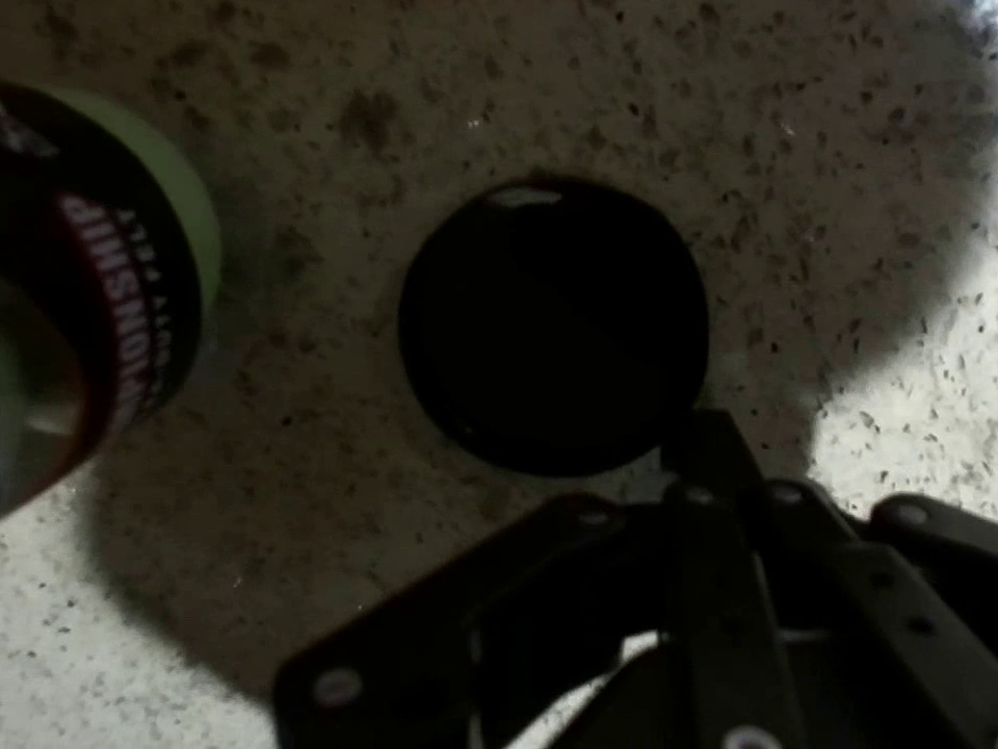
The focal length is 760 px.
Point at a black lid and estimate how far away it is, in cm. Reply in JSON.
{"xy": [551, 329], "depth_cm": 18.2}
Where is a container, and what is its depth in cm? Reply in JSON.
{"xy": [123, 303], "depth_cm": 13.4}
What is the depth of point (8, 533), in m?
0.243
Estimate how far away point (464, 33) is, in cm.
17.1
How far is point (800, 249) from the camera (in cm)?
18.0
